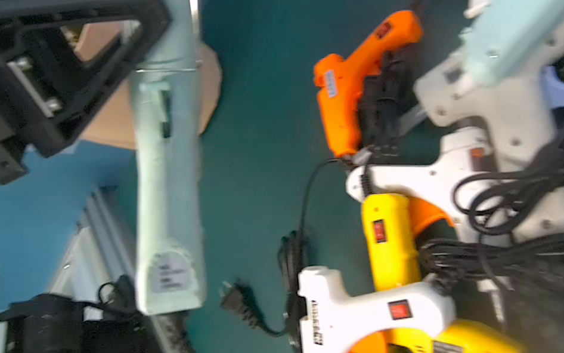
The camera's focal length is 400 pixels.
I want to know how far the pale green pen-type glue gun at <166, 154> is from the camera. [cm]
About 19.4 cm.

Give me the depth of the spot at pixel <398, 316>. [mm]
About 248 mm.

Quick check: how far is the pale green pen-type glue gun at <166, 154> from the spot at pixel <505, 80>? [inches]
About 8.5 in.

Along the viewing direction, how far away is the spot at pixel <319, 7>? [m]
About 0.451 m.

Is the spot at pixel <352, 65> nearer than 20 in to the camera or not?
Yes.

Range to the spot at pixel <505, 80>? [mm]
About 257 mm.

